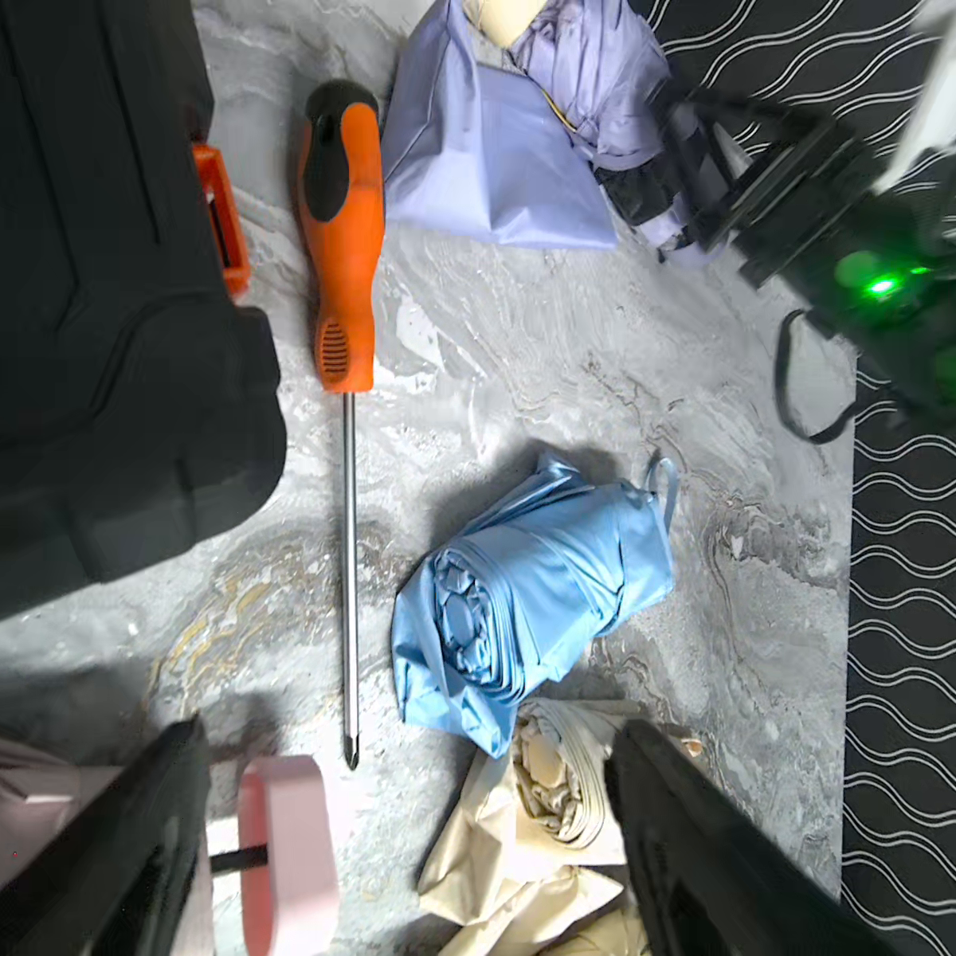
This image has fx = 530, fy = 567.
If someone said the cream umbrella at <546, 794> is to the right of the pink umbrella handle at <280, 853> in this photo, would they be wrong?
No

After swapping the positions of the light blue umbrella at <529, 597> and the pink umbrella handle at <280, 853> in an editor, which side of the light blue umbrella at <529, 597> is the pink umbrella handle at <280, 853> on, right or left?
Right

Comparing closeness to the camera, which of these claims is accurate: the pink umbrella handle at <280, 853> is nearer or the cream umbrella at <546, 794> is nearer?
The pink umbrella handle is nearer

